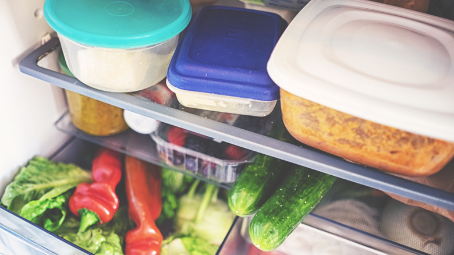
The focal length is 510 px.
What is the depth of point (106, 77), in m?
0.61
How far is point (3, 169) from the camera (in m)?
0.72
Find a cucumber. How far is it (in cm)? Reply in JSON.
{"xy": [288, 206], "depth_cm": 64.3}
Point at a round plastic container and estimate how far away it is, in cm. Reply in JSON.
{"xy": [92, 111], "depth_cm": 74.0}
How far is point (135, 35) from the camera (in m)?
0.58
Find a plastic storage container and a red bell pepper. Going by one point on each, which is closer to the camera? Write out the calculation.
Plastic storage container: at (226, 62), depth ≈ 60.8 cm
Red bell pepper: at (98, 190), depth ≈ 73.8 cm
Comparison: 60.8 < 73.8
Answer: plastic storage container
